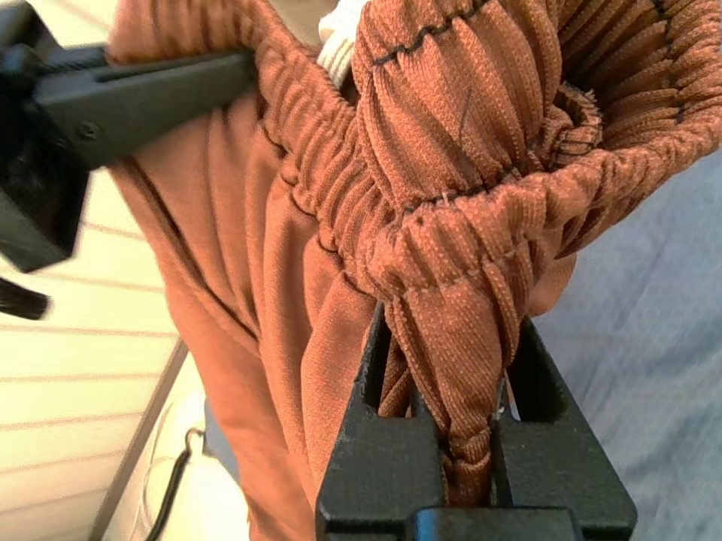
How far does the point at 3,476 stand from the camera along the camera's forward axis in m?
1.222

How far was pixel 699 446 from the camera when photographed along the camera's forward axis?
0.259 meters

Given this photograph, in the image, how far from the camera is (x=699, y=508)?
0.832ft

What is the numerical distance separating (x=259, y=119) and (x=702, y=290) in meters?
0.266

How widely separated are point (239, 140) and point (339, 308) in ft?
0.228

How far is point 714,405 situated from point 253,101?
288 millimetres

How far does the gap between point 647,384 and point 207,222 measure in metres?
0.264

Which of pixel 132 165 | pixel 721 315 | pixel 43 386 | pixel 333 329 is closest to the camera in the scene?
pixel 333 329

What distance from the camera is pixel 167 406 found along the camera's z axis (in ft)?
4.681

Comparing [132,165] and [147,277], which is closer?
[132,165]

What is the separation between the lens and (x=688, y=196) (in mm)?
279

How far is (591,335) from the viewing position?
0.986 ft

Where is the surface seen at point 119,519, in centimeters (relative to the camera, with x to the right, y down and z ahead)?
(-71.1, 73.8, 149.1)

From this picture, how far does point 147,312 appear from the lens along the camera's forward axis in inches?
49.76

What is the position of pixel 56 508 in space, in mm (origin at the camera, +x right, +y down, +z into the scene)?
(-814, 640, 1369)

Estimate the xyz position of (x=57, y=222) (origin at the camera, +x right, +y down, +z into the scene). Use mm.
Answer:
(-105, -17, 179)

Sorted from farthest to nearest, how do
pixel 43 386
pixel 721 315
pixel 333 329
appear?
pixel 43 386, pixel 721 315, pixel 333 329

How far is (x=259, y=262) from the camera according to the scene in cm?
16.0

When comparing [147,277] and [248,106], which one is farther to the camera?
[147,277]

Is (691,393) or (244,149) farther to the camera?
(691,393)

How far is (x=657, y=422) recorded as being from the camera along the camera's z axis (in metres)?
0.273

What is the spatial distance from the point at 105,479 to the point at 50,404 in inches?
13.64

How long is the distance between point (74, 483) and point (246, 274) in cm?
151.8
